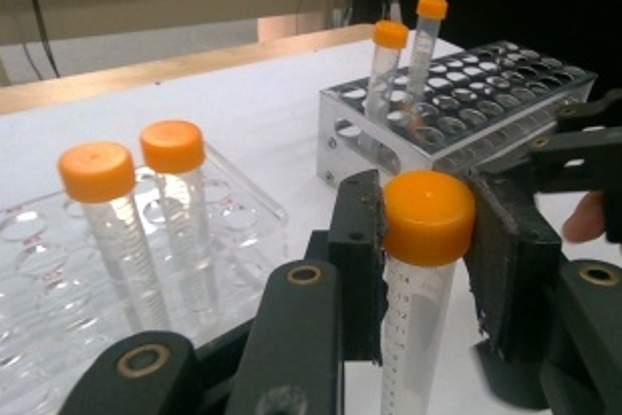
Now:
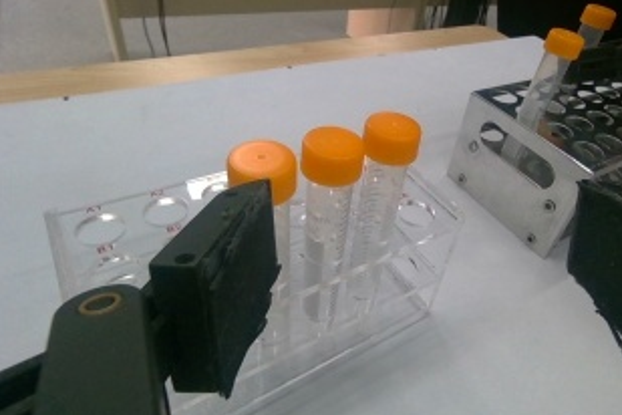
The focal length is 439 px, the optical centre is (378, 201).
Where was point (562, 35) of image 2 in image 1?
[386, 27]
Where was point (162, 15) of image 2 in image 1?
[44, 39]
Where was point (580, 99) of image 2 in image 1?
[431, 87]
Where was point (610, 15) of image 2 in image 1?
[442, 5]
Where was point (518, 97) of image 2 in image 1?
[366, 91]
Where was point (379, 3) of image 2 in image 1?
[283, 9]
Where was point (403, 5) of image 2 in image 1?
[308, 9]
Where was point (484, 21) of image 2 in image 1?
[388, 18]
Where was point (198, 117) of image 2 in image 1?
[48, 145]
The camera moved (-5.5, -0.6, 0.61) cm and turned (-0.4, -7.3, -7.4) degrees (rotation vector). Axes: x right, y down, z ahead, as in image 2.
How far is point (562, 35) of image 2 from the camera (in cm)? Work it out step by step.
Match in image 1: (386, 27)
Lens distortion: small
Without the rotation = (386, 27) rotated by (0.4, 7.3, 7.4) degrees = (465, 27)
Shift in x = 465 - 562 = -97 px
Pixels from centre = 465 - 378 = 87 px
Depth = (focal length × move right - pixels from centre × move ahead) / shift = (439 × (-5.5) - 87 × 0.61) / (-97) = (-2414.5 - 53.07) / (-97) = -2467.57 / (-97) = 25.4 cm
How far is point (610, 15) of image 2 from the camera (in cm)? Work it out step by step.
Match in image 1: (442, 5)
Lens distortion: small
Without the rotation = (442, 5) rotated by (0.4, 7.3, 7.4) degrees = (527, 9)
Shift in x = 527 - 610 = -83 px
Pixels from centre = 527 - 378 = 149 px
Depth = (focal length × move right - pixels from centre × move ahead) / shift = (439 × (-5.5) - 149 × 0.61) / (-83) = (-2414.5 - 90.89) / (-83) = -2505.39 / (-83) = 30.2 cm
